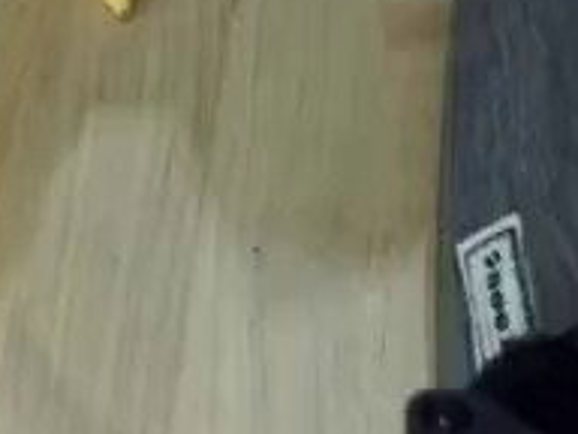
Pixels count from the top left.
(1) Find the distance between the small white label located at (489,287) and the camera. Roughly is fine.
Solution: approximately 23 centimetres
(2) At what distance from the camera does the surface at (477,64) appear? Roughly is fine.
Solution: approximately 25 centimetres
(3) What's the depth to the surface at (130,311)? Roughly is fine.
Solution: approximately 28 centimetres
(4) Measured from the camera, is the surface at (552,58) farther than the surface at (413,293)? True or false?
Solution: false
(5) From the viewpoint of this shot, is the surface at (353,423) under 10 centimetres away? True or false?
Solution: false
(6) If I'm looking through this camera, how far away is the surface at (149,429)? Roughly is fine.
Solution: approximately 27 centimetres
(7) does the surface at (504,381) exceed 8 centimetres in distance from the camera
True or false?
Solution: true
